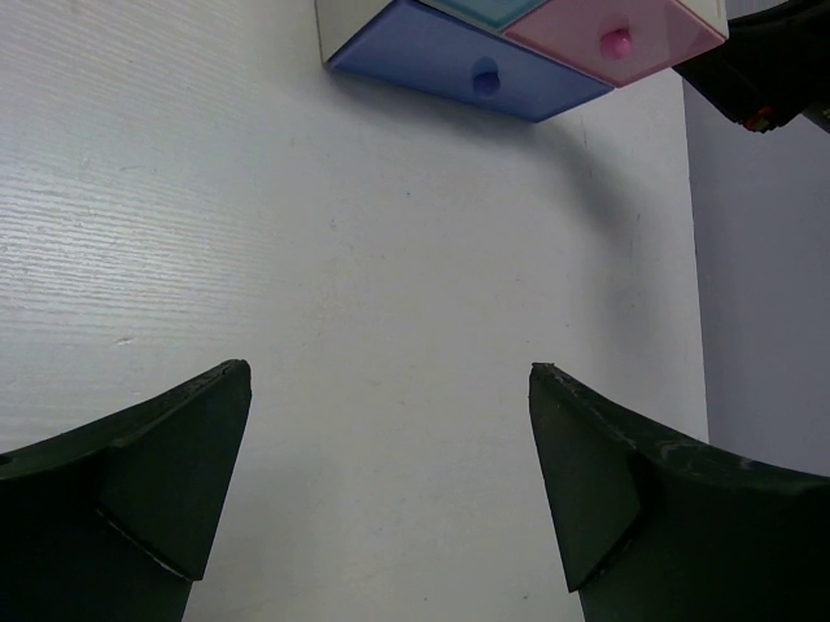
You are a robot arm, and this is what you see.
How much reach is still needed along the approach axis to get level with the pink drawer at (617, 42)?

9.8 in

You're trying to reach the pink drawer at (617, 42). Move left or right?

right

